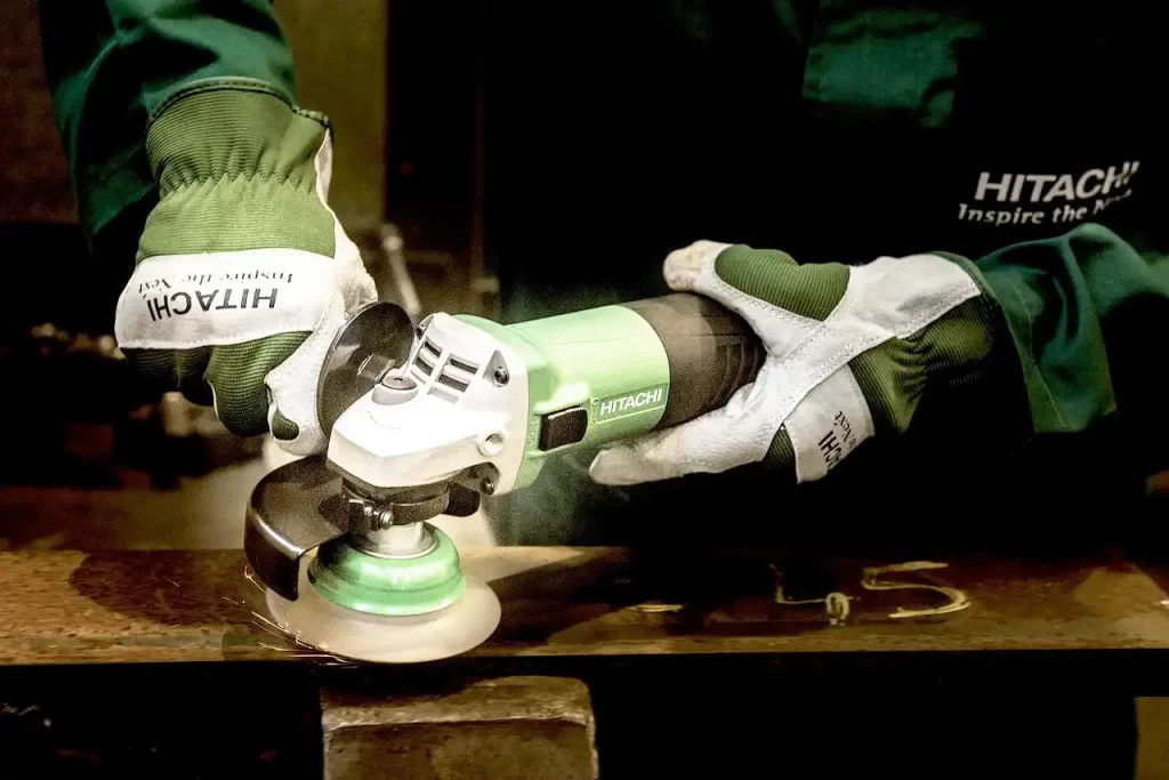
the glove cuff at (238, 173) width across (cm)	10
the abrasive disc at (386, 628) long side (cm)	12
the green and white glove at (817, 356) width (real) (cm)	12
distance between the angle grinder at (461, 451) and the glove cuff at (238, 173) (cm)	22
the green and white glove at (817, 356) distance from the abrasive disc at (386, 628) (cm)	27
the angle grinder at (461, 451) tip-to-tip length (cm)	27
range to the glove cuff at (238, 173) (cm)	90
